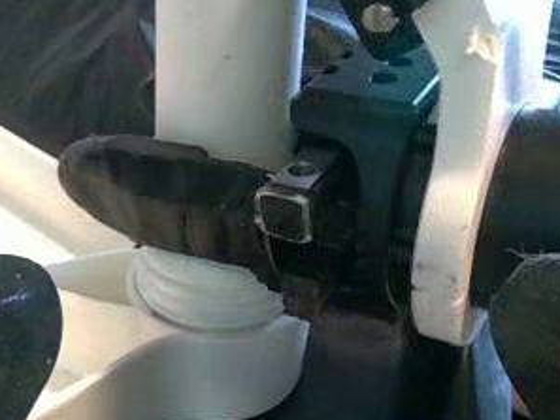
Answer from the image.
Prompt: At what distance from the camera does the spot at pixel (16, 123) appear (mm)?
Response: ~349 mm

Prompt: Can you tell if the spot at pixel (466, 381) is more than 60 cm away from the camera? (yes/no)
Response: no

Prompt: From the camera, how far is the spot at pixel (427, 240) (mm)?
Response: ~157 mm

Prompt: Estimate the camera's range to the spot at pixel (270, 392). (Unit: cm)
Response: ~22 cm

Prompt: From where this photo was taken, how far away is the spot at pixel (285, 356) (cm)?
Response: ~22 cm

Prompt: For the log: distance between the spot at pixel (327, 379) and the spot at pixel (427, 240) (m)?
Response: ~0.09 m

